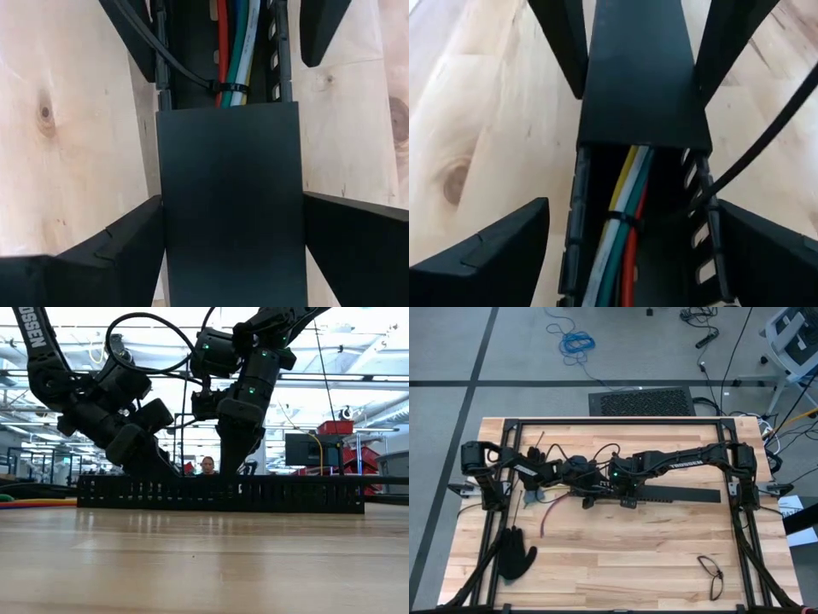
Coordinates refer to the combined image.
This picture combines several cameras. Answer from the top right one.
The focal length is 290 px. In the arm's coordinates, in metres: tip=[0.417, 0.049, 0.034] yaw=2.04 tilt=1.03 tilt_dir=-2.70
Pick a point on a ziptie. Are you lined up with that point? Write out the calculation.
Ziptie: pixel (622, 219)
Going straight down, the gripper lands at: (634, 210)
Offset right in the picture ≈ -0.004 m
Offset up in the picture ≈ -0.004 m
Picture right, in the arm's axes = (cos(yaw), sin(yaw)) = (cos(2.04), sin(2.04)) = (-0.452, 0.892)
Picture up, in the arm's axes = (-sin(yaw), cos(yaw)) = (-0.892, -0.452)
Move = offset right × picture right + offset up × picture up = -0.004 × (-0.452, 0.892) + (-0.004) × (-0.892, -0.452) = (0.005, -0.002) m
Goal = tip + move = (0.417, 0.049) + (0.005, -0.002) = (0.422, 0.047) m
Length of the move = √(0.005² + (-0.002)²) = 0.005 m
Lined up (within 0.02 m)? 0.005 < 0.02, so yes
